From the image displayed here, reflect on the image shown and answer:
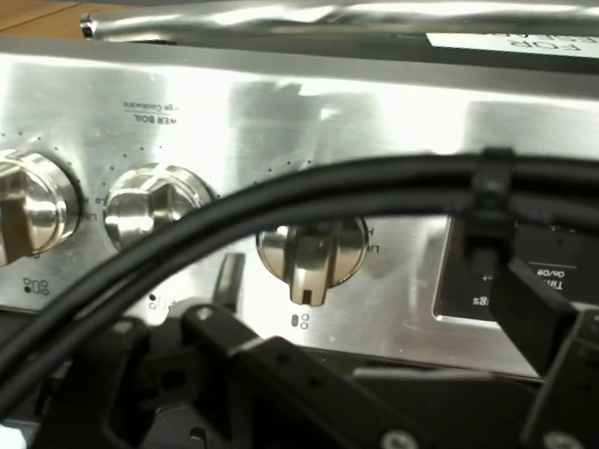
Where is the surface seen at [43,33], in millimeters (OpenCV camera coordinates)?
(-428, -321, 757)

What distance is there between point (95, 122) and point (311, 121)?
0.100m

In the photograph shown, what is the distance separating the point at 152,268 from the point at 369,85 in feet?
0.409

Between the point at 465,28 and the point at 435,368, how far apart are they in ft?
0.658

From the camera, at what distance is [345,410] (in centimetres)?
7.8

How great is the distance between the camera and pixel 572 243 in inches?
8.14

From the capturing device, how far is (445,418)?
0.087 m

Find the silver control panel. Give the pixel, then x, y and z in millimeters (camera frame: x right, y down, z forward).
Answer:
(380, 125), at (35, -43, 197)

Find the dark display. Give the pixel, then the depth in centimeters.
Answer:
(586, 255), 20.8 centimeters

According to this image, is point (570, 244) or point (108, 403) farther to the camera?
point (570, 244)

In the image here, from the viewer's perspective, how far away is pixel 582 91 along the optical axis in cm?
19.0

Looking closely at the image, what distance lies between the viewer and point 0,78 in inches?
8.05

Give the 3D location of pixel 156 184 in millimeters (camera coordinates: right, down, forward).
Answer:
(-62, -17, 196)

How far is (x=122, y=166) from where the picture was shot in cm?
21.6

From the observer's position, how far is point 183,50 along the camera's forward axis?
20.9 cm

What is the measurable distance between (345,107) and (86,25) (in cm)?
21.1

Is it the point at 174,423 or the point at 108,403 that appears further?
the point at 174,423

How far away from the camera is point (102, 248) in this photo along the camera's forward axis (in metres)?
0.232

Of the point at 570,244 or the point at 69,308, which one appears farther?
the point at 570,244
